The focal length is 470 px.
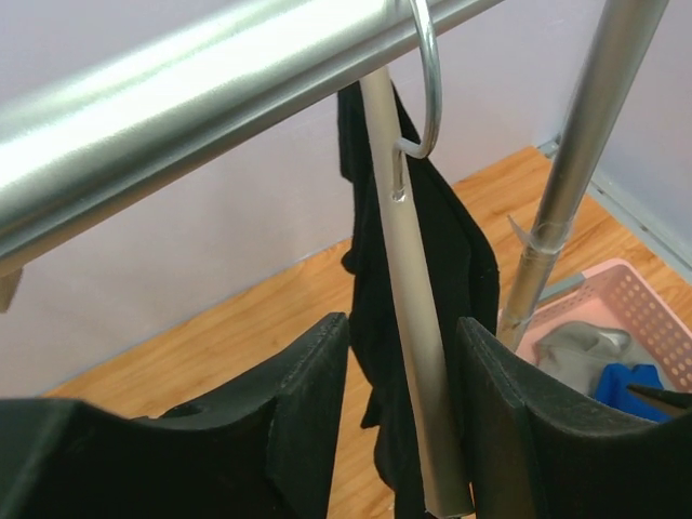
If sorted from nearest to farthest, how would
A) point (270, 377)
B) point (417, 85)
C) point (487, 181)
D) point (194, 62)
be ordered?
1. point (194, 62)
2. point (270, 377)
3. point (417, 85)
4. point (487, 181)

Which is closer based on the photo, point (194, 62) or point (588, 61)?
point (194, 62)

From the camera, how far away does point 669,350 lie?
53.1 centimetres

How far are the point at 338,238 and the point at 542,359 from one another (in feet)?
1.114

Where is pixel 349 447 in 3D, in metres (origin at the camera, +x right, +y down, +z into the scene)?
(0.006, 0.224, 0.555)

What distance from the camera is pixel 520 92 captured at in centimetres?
68.1

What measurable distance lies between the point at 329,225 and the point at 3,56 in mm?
401

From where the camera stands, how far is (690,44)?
56.6 cm

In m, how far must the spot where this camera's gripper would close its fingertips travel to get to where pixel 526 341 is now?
0.512

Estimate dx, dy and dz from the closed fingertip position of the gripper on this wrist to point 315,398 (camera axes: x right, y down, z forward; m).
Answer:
(-0.021, 0.005, -0.063)

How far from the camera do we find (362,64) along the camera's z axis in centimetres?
8.3

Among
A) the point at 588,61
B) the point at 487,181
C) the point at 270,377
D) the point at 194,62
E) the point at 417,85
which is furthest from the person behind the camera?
the point at 487,181

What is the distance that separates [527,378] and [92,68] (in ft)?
0.296

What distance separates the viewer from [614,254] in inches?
26.12

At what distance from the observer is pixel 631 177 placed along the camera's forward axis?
0.746 m

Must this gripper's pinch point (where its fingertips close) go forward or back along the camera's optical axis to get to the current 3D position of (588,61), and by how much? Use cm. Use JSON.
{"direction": "forward", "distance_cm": 2.3}

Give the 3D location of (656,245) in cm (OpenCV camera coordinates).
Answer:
(49.1, -2.2, 68.5)

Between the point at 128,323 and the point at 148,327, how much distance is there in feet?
0.100

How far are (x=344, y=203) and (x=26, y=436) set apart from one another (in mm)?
639

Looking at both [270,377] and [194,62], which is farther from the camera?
[270,377]

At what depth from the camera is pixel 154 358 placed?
0.646 metres

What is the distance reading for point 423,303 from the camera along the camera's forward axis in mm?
126

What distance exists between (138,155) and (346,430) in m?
0.543

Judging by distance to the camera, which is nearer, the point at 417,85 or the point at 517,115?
the point at 417,85

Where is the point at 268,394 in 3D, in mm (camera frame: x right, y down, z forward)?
(-13, 24, 83)

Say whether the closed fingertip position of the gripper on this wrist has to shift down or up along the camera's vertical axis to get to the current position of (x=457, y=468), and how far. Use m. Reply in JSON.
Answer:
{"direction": "down", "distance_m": 0.025}

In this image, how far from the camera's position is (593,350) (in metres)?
0.551
